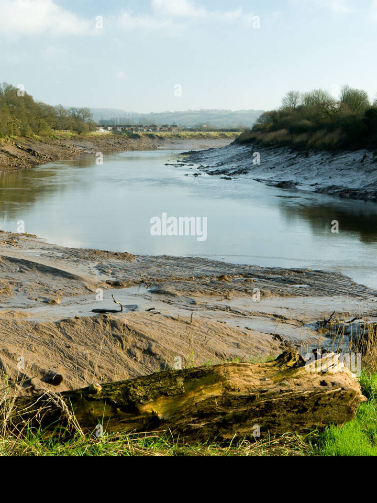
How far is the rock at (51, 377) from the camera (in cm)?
504.7
